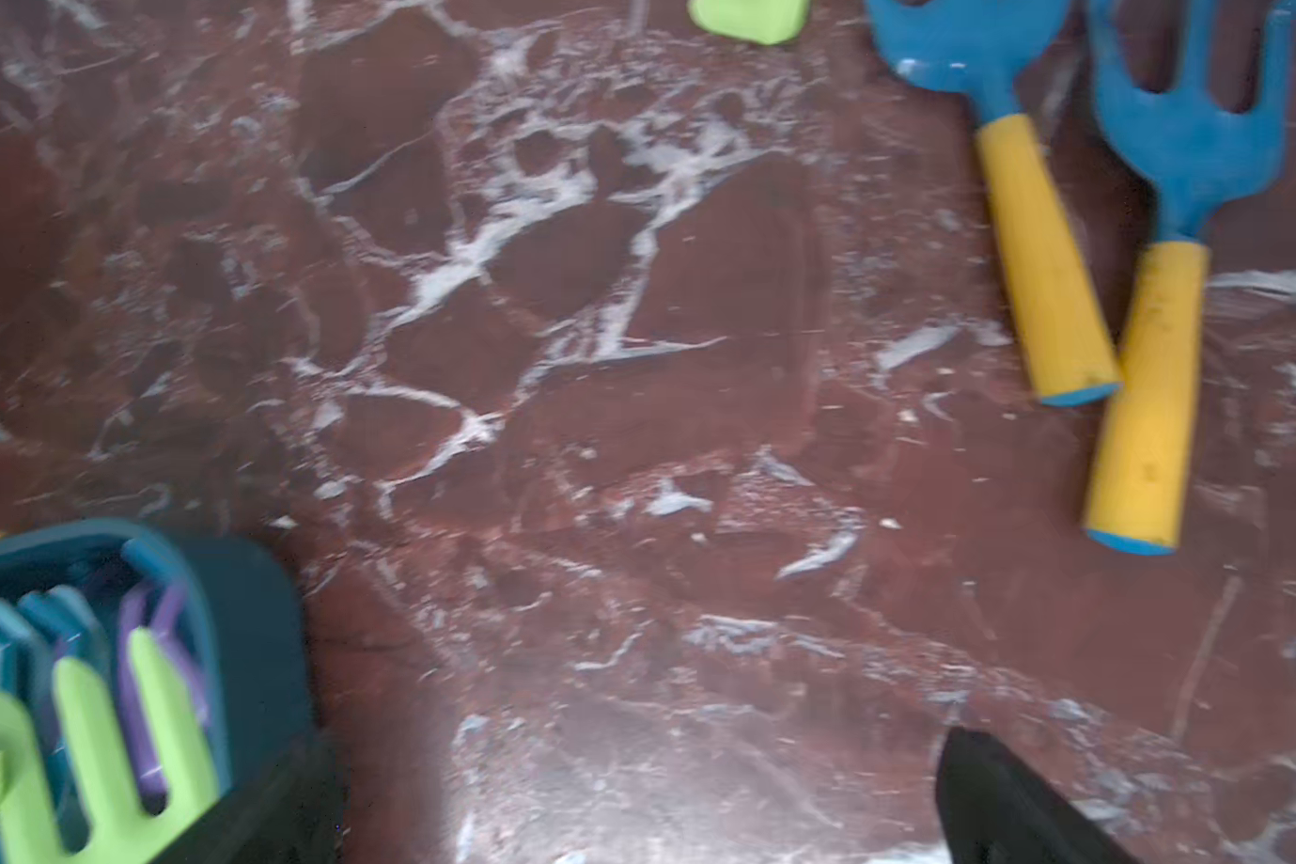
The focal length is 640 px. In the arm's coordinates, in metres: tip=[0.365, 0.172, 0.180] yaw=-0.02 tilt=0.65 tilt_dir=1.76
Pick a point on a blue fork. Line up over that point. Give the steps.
Blue fork: at (969, 42)
Going straight down, the gripper lands at: (701, 610)
Error right in the picture ≈ 0.108 m
Error up in the picture ≈ 0.206 m
Picture right, in the arm's axes = (cos(yaw), sin(yaw)) = (cos(-0.02), sin(-0.02)) = (1.000, -0.020)
Picture up, in the arm's axes = (-sin(yaw), cos(yaw)) = (0.020, 1.000)
Move = error right × picture right + error up × picture up = 0.108 × (1.000, -0.020) + 0.206 × (0.020, 1.000) = (0.112, 0.204) m
Target = tip + move = (0.365, 0.172) + (0.112, 0.204) = (0.477, 0.376) m
Distance to move = √(0.112² + 0.204²) = 0.233 m
Lined up to begin with (within 0.02 m)? 0.233 ≥ 0.02, so no
